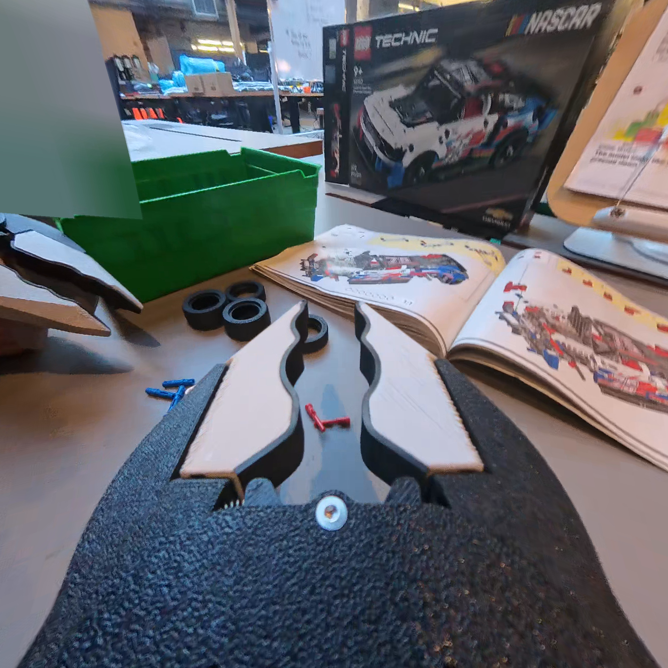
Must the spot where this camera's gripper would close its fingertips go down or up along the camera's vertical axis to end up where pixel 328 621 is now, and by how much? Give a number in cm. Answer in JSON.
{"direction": "down", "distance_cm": 5.5}

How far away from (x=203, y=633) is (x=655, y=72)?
532 mm

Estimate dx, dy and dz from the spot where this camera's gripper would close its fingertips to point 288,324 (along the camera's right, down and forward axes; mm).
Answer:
(-18, 10, -37)

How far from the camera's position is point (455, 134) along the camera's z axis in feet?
1.483

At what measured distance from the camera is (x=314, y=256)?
0.365 m

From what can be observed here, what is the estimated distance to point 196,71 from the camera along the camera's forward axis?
283.7cm

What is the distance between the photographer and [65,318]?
7.29 inches

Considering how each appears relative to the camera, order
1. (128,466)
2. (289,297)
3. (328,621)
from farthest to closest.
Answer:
(289,297)
(128,466)
(328,621)

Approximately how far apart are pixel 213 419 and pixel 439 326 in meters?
0.206

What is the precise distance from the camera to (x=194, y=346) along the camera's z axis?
0.262 metres

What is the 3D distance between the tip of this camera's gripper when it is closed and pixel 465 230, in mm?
415

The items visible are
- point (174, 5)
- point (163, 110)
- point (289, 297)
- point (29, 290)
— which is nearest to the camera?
point (29, 290)

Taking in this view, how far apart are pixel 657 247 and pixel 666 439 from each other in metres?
0.357

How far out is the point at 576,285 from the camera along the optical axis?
0.913ft

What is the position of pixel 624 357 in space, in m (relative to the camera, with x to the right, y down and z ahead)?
(0.243, 0.020, 0.235)

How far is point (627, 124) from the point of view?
0.998 ft

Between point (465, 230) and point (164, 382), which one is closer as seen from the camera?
point (164, 382)

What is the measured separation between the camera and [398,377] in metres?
0.089

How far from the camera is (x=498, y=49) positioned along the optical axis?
37.1cm

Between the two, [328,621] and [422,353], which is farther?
[422,353]

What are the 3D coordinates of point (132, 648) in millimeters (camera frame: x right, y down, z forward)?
(-27, 42, 37)

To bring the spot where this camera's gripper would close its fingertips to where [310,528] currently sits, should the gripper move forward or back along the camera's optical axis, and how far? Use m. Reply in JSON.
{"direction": "back", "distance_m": 0.103}

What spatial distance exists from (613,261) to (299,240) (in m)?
0.426

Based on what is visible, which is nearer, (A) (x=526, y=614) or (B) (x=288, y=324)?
(A) (x=526, y=614)

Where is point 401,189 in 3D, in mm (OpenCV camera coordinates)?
(137, -292, 566)

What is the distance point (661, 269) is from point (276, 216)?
0.497 m

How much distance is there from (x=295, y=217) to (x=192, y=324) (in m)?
0.204
